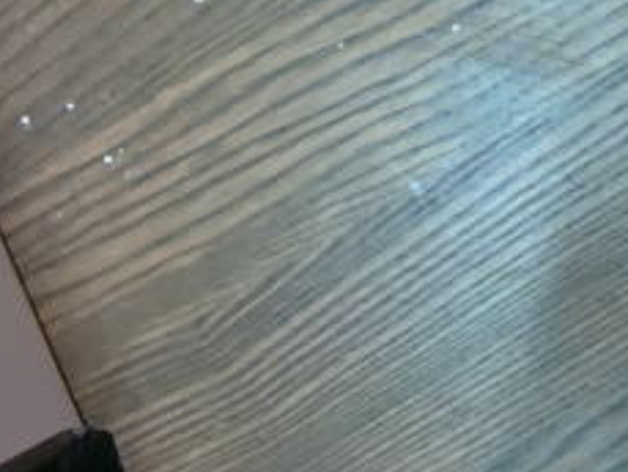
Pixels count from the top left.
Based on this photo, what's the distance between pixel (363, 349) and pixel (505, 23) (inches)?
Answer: My estimate is 4.7 inches.
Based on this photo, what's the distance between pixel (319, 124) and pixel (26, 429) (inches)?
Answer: My estimate is 5.3 inches.
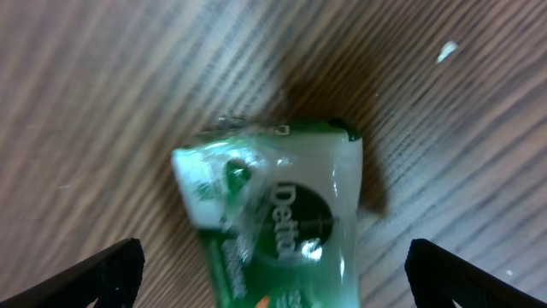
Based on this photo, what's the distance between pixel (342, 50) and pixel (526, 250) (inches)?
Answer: My estimate is 4.5 inches.
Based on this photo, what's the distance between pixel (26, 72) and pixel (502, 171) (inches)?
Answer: My estimate is 7.2 inches.
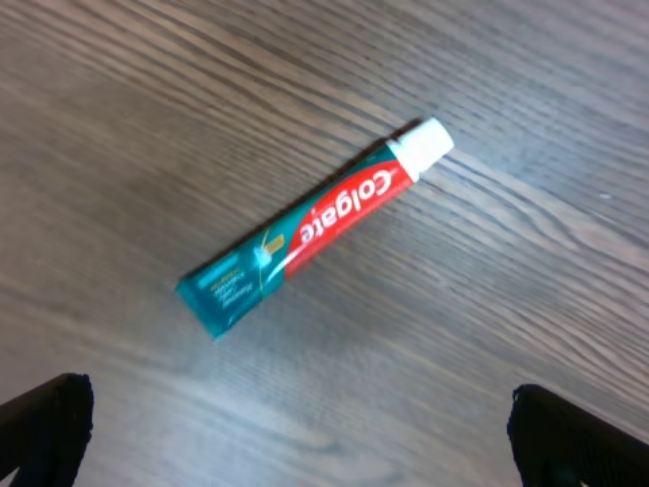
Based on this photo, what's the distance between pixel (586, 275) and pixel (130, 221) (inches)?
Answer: My estimate is 8.7 inches.
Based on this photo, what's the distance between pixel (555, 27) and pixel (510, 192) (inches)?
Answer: My estimate is 2.8 inches.
